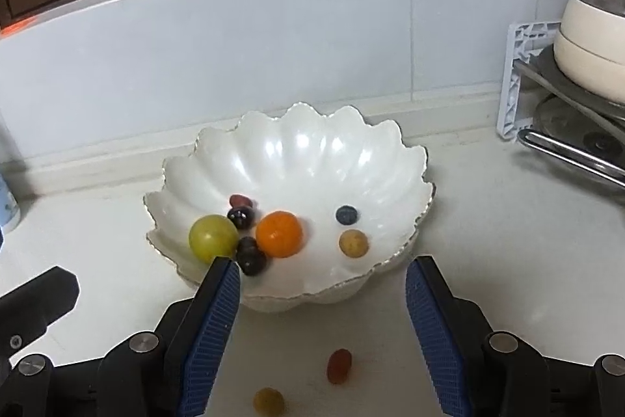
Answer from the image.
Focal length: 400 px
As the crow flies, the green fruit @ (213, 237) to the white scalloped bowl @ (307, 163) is 17.1 cm.
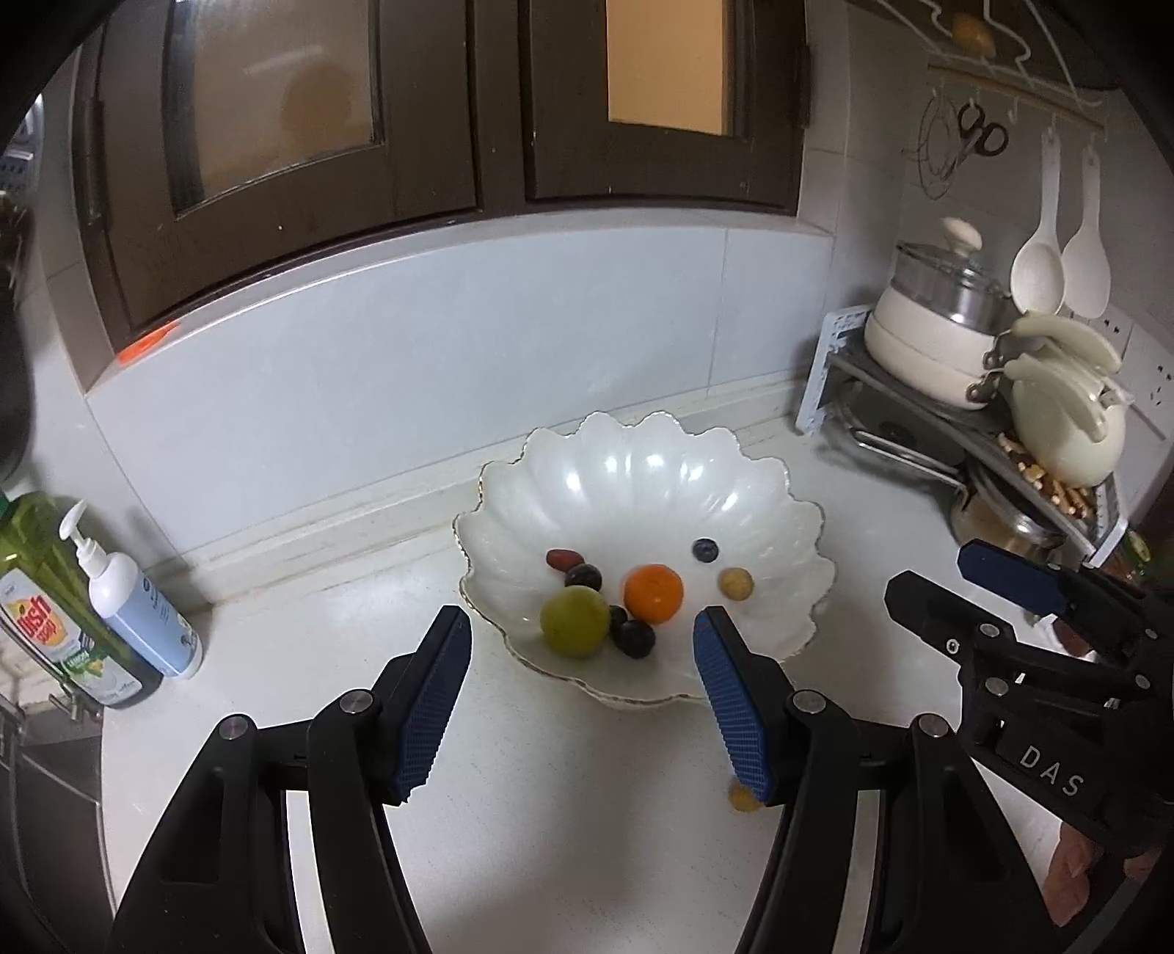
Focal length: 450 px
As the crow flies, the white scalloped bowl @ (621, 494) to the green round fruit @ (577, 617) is 16.8 cm.
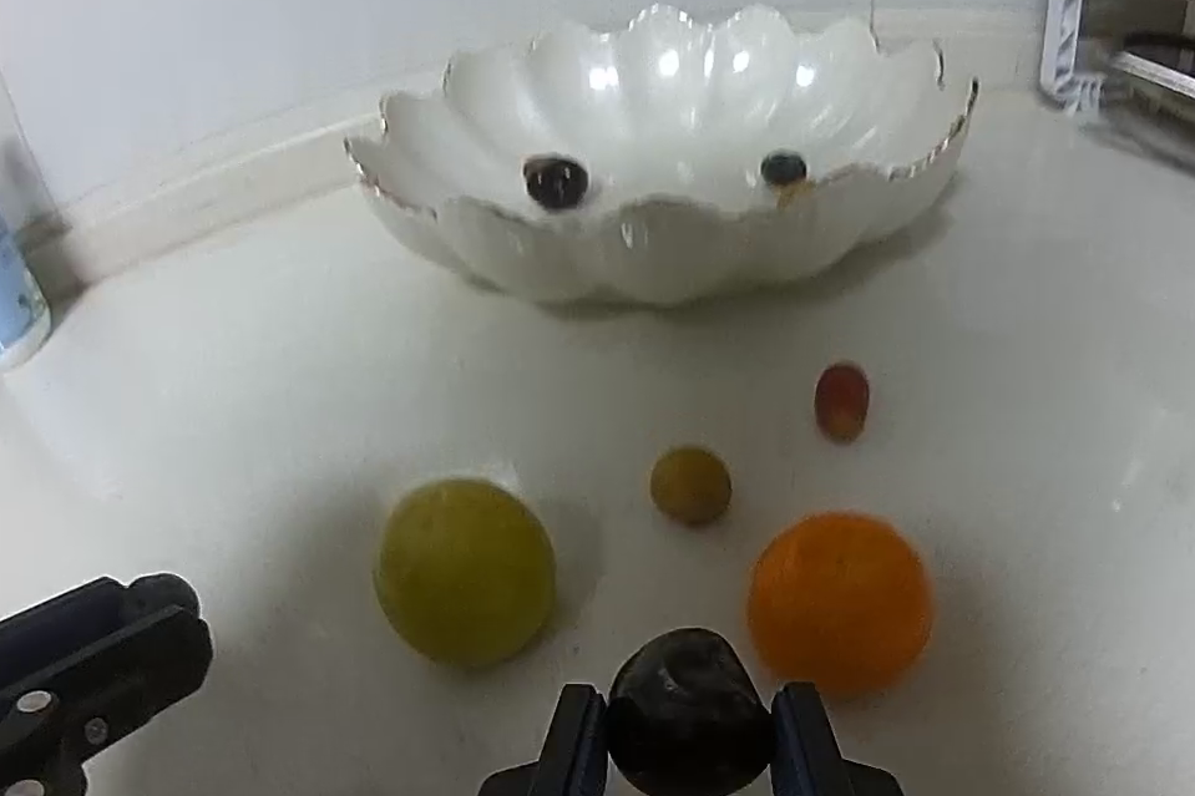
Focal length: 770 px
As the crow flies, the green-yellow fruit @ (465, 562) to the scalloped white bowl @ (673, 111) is 34.1 cm.
